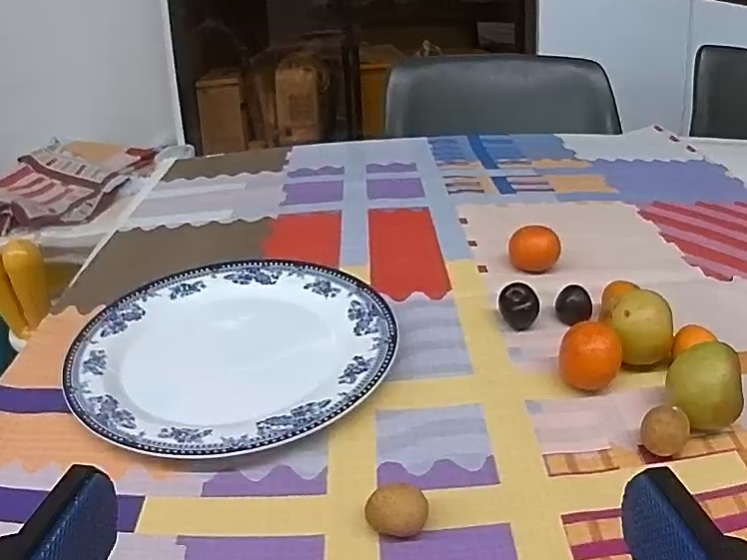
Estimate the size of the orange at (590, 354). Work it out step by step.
Actual size ≈ 4.0 cm
Opposite edges: (590, 320), (590, 391)
Apparent size = 391 - 320 = 71 px
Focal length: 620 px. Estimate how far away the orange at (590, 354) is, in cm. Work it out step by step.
Distance from the camera = focal length × actual size / apparent size = 620 × 4.0 / 71 = 34.9 cm
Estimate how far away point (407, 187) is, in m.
0.653
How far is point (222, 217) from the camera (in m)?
0.607
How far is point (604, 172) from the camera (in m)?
0.688
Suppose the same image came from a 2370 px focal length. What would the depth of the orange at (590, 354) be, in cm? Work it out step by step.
Distance from the camera = focal length × actual size / apparent size = 2370 × 4.0 / 71 = 133.5 cm
